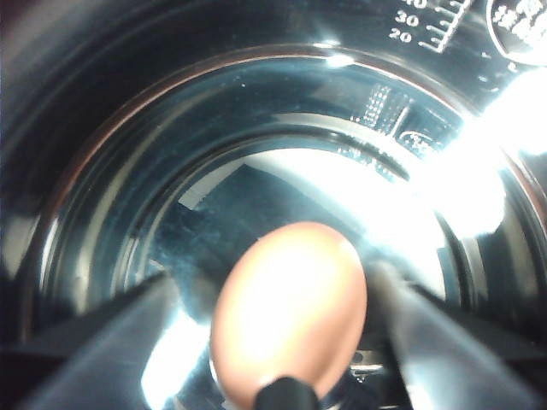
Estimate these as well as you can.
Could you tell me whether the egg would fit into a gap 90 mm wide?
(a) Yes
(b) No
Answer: a
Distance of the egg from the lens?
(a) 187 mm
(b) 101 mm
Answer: b
